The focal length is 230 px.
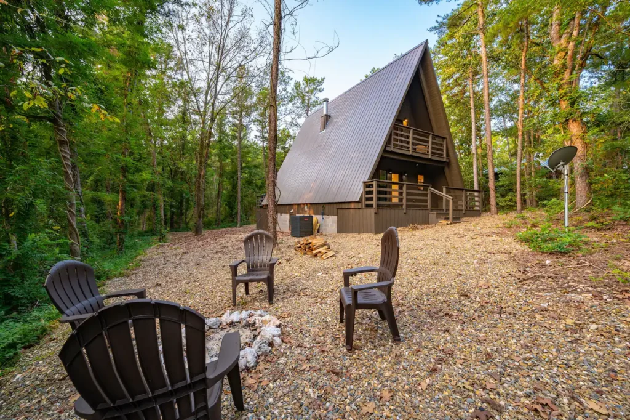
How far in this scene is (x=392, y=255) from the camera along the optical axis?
263 centimetres

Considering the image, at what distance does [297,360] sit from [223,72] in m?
14.0

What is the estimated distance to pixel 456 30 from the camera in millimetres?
11250

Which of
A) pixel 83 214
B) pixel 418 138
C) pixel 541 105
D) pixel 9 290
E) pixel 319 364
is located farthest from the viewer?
pixel 418 138

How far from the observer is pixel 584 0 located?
493 cm

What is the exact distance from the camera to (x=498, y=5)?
10352 millimetres

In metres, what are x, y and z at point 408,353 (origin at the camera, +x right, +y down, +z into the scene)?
(0.92, 1.41, 2.25)

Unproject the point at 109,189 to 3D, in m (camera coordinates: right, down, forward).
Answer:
(-9.65, -0.97, 10.75)

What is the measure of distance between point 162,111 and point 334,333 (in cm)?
1411

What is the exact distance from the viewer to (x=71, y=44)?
418 cm

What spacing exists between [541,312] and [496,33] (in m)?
11.8

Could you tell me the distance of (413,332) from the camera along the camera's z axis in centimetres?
259

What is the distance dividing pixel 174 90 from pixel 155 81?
102cm

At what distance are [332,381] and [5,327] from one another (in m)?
4.18

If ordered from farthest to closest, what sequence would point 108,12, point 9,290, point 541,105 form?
point 541,105 > point 108,12 > point 9,290

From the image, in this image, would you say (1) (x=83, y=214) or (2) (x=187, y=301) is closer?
(2) (x=187, y=301)

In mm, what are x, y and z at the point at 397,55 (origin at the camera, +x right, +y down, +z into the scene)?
(7000, -13188, 19484)

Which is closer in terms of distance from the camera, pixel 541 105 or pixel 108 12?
pixel 108 12

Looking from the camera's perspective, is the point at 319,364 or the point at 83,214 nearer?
the point at 319,364

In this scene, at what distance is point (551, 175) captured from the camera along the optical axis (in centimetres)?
1731

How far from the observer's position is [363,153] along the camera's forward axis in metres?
9.88

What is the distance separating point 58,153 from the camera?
5.50 m

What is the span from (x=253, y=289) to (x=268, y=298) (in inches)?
32.0
